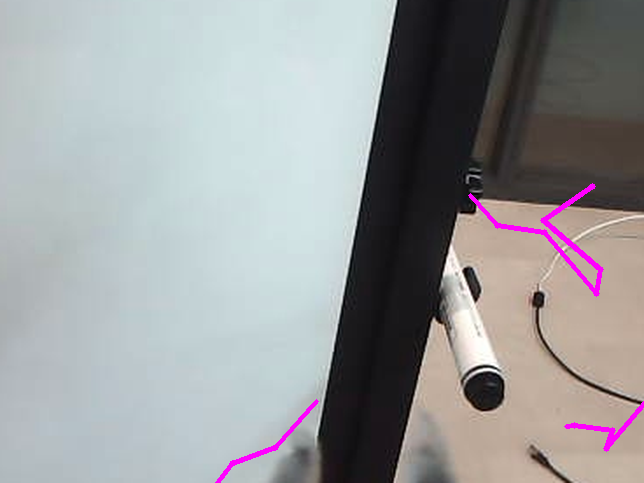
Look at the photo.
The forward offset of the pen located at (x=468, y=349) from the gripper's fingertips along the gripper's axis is one hundred fifty-two millimetres.
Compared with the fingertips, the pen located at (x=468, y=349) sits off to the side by seventeen millimetres right.
